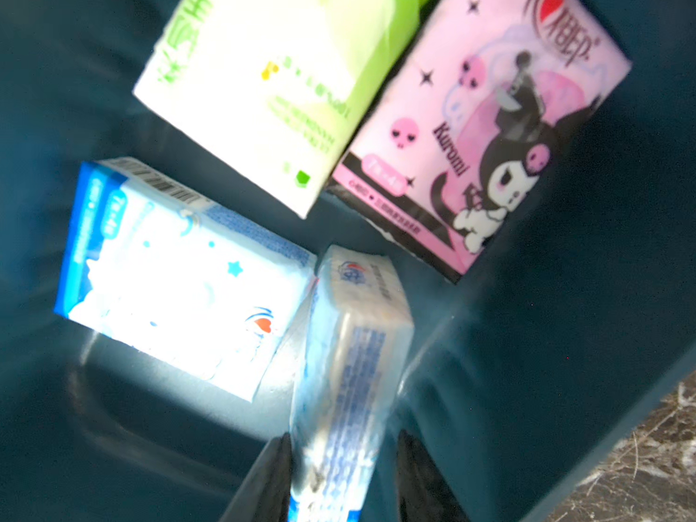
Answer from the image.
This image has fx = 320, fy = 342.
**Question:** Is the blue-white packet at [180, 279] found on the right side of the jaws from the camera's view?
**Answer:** No

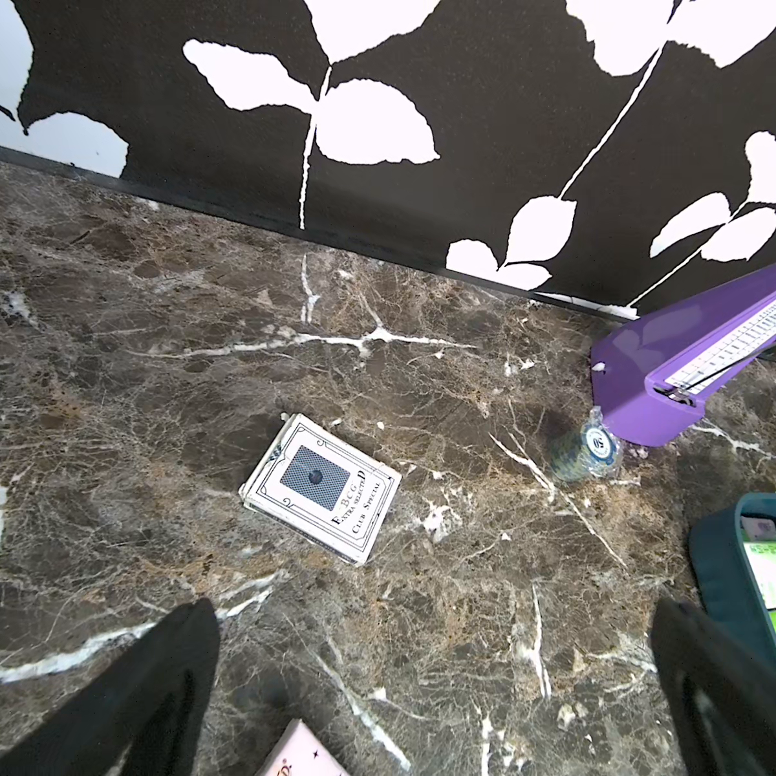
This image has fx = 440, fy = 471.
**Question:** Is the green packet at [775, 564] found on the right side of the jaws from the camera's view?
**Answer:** Yes

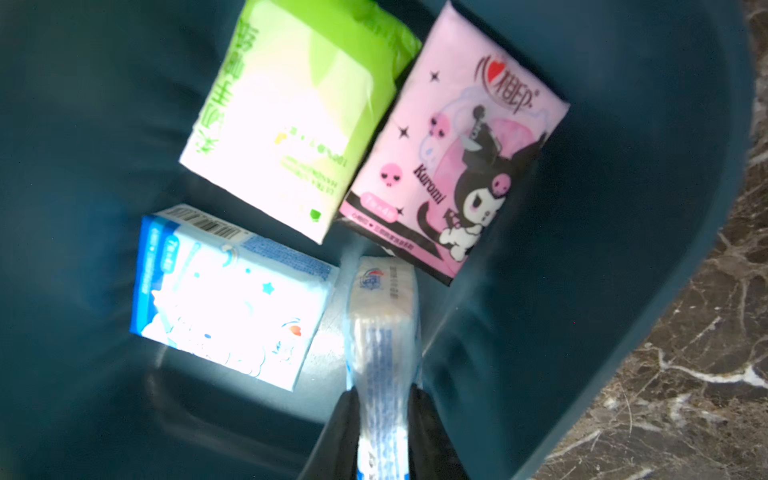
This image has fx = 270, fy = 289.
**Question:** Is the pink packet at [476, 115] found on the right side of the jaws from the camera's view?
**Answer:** Yes

